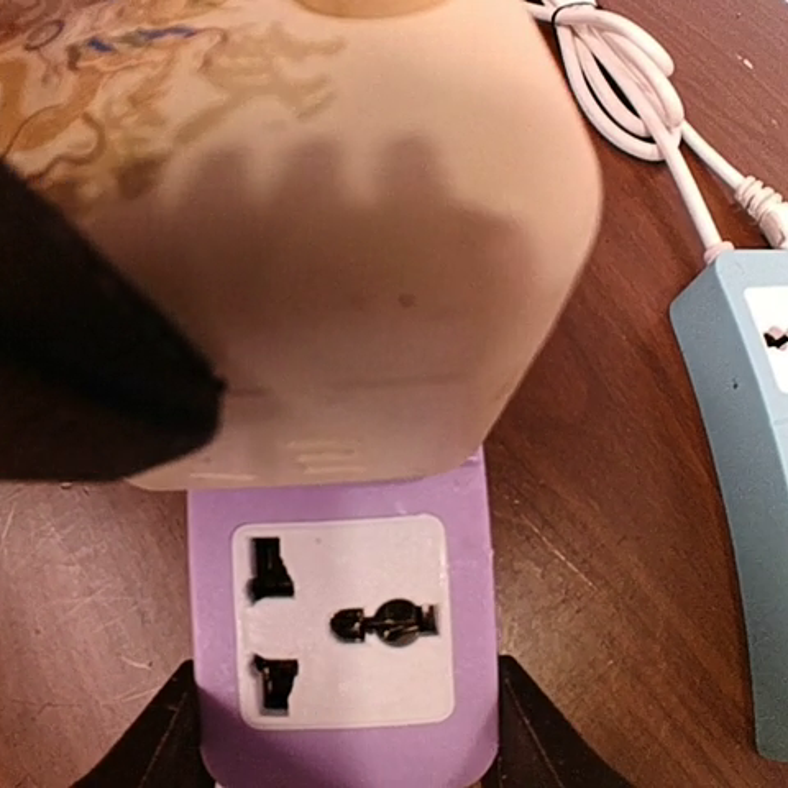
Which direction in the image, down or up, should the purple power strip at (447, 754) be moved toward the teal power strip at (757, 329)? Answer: Up
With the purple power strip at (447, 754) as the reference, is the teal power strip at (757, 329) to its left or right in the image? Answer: Right
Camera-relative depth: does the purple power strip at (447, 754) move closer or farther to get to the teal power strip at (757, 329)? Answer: Farther
